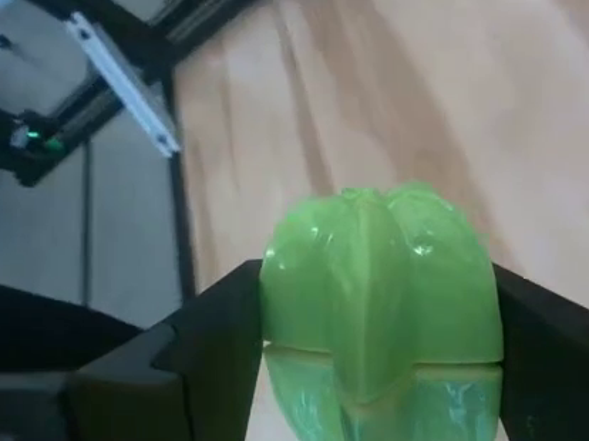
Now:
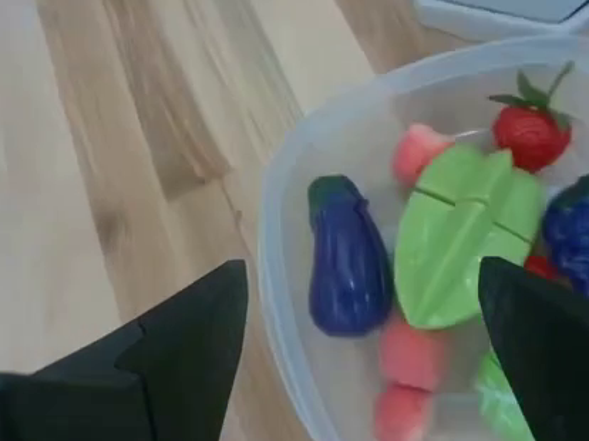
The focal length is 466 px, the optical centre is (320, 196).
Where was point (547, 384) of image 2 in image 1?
on the gripper
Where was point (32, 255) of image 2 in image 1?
[557, 148]
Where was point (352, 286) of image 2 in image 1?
out of view
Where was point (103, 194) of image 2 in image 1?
out of view
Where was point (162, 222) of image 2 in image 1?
out of view
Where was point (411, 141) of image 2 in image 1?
out of view
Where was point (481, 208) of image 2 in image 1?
out of view
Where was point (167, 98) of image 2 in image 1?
out of view
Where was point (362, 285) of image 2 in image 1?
out of view
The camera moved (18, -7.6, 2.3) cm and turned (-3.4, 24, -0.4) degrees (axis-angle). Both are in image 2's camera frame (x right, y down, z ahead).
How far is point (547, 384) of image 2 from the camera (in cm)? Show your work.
In image 1: it moves with the camera, so can't triangulate
Estimated depth ≈ 8.0 cm
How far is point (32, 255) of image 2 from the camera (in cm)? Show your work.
In image 1: (557, 148)
Lens distortion: small
Without the rotation = (557, 148) rotated by (3.4, -24, 0.4) degrees = (345, 127)
Parallax in x = 345 - 32 = 313 px
Pixels from centre = 345 - 320 = 25 px
Depth = (focal length * move right - pixels from centre * move ahead) / parallax = (466 * 18 - 25 * 2.3) / 313 = (8388 - 57.5) / 313 = 8330.5 / 313 = 26.6 cm
